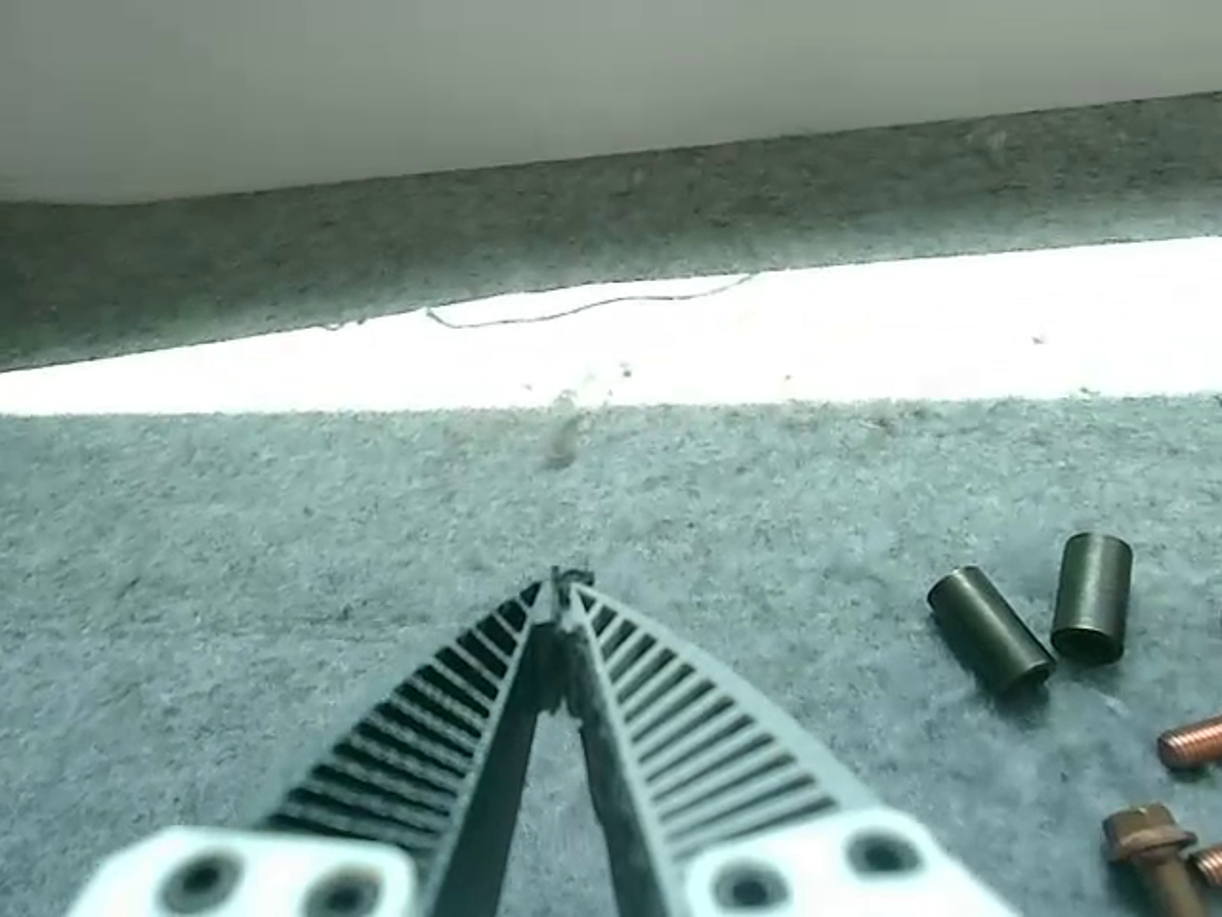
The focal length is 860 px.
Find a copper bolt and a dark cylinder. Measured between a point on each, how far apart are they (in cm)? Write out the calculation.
Copper bolt: at (1190, 746), depth ≈ 21.6 cm
Dark cylinder: at (986, 635), depth ≈ 23.5 cm
Gap in the image plane ≈ 4.9 cm
Depth gap = 23.5 − 21.6 = 1.9 cm
Total distance = √(gap in the image plane² + depth gap²) = √(4.9² + 1.9²) = 5.3 cm
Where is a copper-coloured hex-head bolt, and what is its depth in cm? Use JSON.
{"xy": [1142, 835], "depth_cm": 19.6}
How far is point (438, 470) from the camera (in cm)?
33.0
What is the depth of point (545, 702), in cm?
12.4
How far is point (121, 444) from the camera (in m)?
0.370
